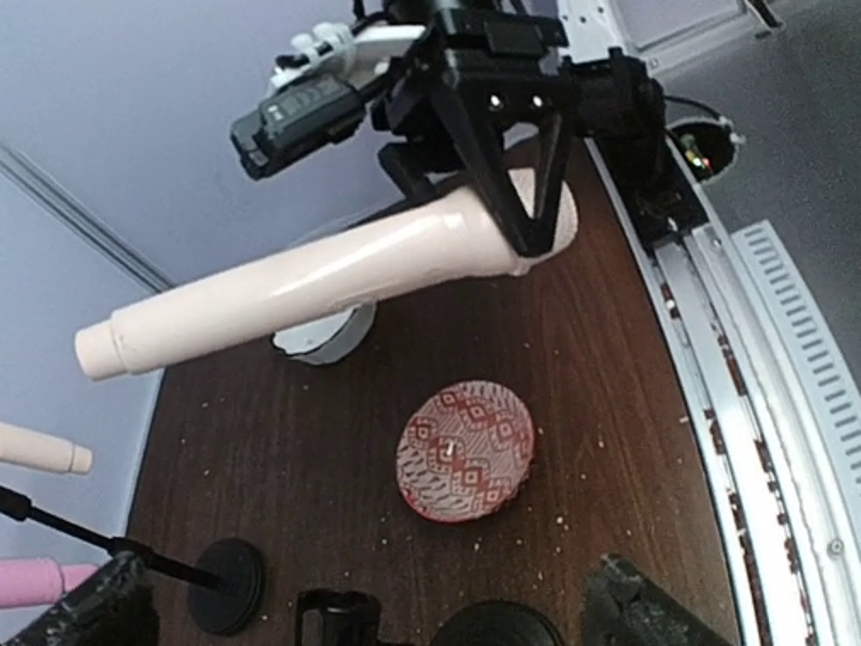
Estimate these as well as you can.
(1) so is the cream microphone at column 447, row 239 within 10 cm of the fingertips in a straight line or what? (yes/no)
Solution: No
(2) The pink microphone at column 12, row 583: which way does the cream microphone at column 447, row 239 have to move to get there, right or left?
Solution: Left
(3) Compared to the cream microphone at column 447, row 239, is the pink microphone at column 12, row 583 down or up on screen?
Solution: Down
